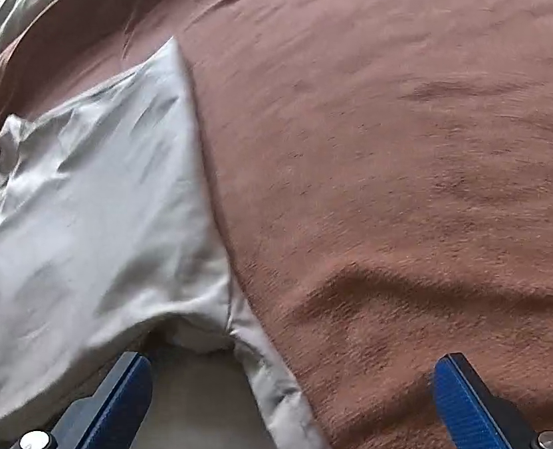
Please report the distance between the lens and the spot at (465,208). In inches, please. 7 inches
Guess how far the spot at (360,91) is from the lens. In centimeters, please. 24 centimeters
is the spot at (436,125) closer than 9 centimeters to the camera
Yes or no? no
